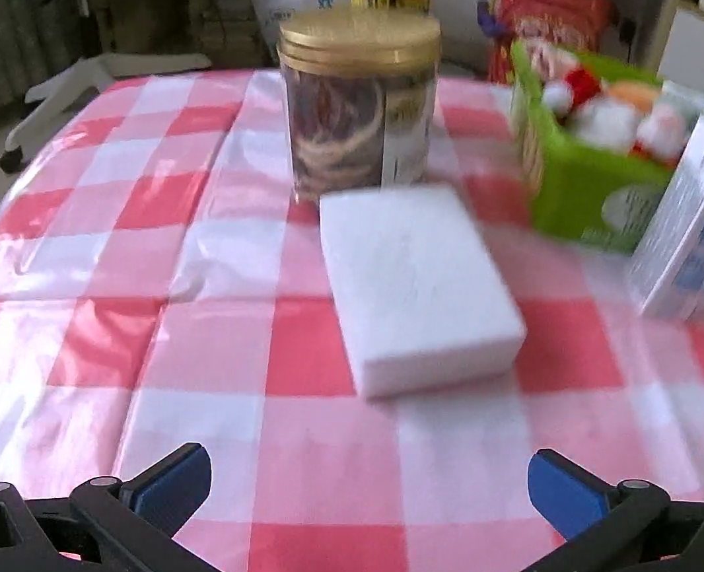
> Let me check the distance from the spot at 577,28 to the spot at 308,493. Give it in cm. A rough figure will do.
about 105 centimeters
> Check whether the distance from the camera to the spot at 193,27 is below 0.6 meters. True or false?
false
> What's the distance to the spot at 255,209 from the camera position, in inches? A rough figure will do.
about 11 inches
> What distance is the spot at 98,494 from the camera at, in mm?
about 82 millimeters
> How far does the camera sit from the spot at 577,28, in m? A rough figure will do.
about 0.86 meters
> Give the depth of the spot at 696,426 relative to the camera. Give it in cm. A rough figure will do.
about 18 centimeters
